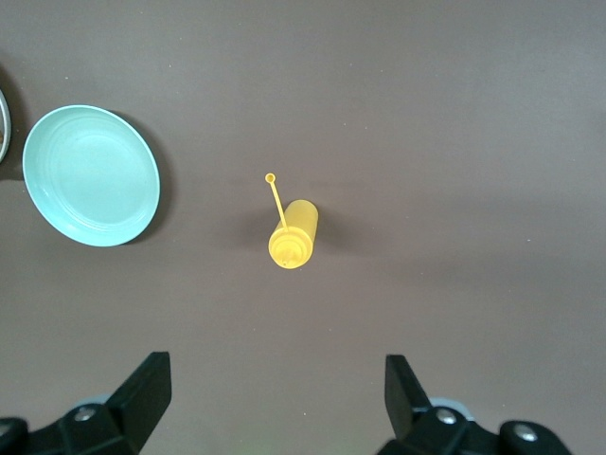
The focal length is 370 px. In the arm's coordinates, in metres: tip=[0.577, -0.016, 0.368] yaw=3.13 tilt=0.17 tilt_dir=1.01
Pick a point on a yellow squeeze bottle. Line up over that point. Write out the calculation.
Yellow squeeze bottle: at (291, 241)
Where the gripper would land: (316, 207)
Error right in the picture ≈ -0.021 m
Error up in the picture ≈ -0.009 m
Picture right, in the arm's axes = (cos(yaw), sin(yaw)) = (cos(3.13), sin(3.13)) = (-1.000, 0.012)
Picture up, in the arm's axes = (-sin(yaw), cos(yaw)) = (-0.012, -1.000)
Move = error right × picture right + error up × picture up = -0.021 × (-1.000, 0.012) + (-0.009) × (-0.012, -1.000) = (0.021, 0.009) m
Target = tip + move = (0.577, -0.016) + (0.021, 0.009) = (0.598, -0.007) m
Length of the move = √(0.021² + 0.009²) = 0.023 m
Lined up before the move (within 0.02 m)? 0.023 ≥ 0.02, so no
